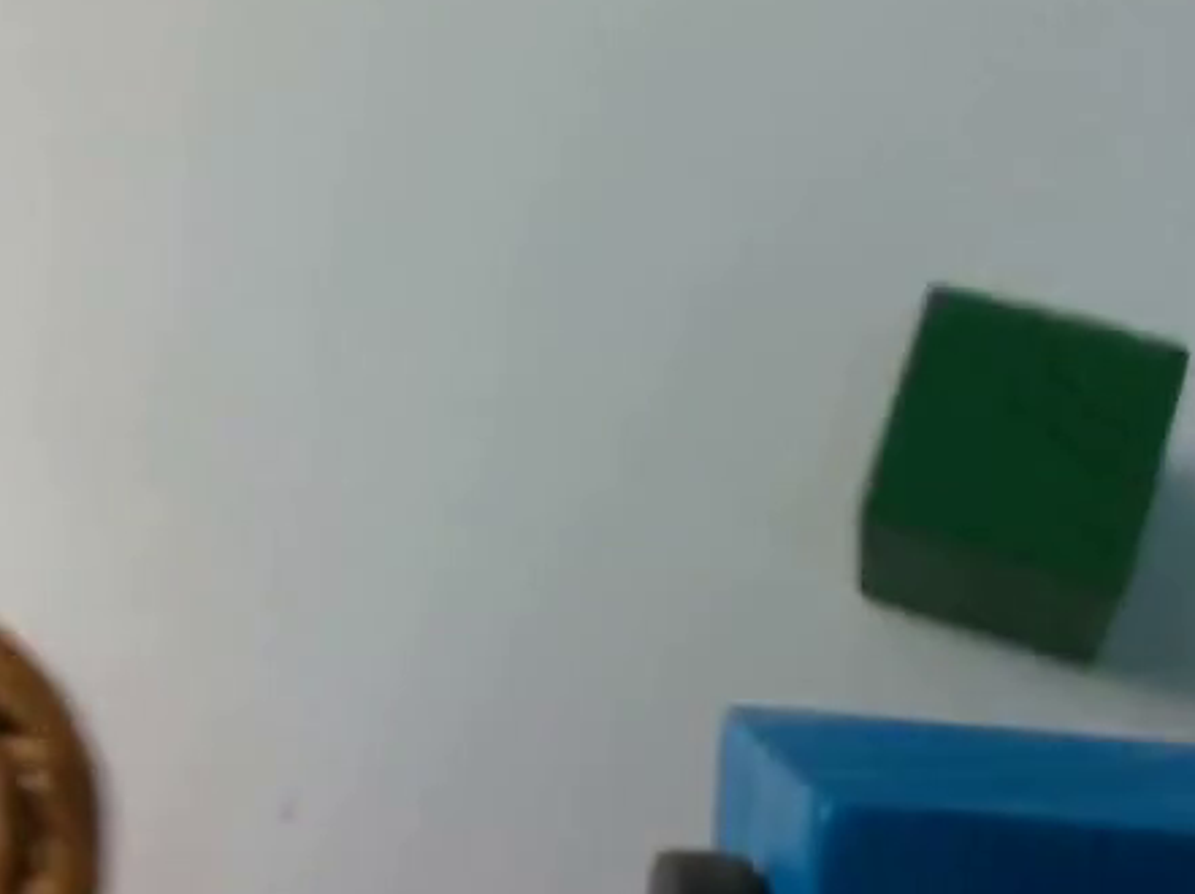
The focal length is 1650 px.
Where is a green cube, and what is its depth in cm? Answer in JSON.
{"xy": [1020, 470], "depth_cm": 30.9}
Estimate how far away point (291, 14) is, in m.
0.439
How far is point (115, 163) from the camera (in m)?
0.436
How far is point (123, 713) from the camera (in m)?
0.385
